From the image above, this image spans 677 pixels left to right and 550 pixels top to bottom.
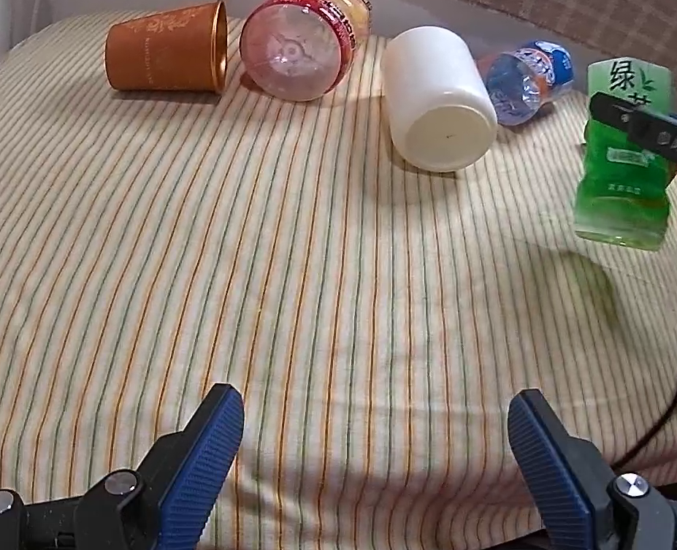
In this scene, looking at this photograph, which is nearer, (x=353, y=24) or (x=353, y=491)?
(x=353, y=491)

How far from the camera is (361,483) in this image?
0.582 feet

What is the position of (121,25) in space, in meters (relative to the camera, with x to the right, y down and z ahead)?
(-0.155, -0.173, 0.254)

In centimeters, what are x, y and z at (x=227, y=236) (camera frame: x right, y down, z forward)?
(-5.9, -2.0, 23.3)

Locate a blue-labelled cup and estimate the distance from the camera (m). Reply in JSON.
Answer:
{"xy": [529, 79], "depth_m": 0.315}

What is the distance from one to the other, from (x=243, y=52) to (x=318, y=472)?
0.902 feet

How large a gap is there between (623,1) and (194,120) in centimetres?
46.1

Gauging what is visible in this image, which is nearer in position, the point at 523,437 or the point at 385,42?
the point at 523,437

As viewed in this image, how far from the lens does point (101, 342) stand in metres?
0.185

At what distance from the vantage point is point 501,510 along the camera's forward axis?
208 mm

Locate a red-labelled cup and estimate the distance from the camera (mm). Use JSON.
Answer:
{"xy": [303, 38], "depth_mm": 273}

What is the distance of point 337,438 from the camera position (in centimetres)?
18.1

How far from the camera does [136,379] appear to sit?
17.9 centimetres

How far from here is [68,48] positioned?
12.74 inches

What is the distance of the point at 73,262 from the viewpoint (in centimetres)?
20.6

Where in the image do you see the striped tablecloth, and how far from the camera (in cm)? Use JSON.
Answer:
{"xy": [149, 291], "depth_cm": 20.4}

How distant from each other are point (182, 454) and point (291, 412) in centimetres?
10.5

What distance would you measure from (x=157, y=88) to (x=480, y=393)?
29.0 cm

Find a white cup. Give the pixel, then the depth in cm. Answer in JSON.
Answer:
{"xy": [437, 97], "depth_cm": 24.6}

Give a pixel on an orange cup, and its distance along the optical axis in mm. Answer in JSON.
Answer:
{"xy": [169, 46], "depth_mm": 256}

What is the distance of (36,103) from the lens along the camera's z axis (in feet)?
0.895
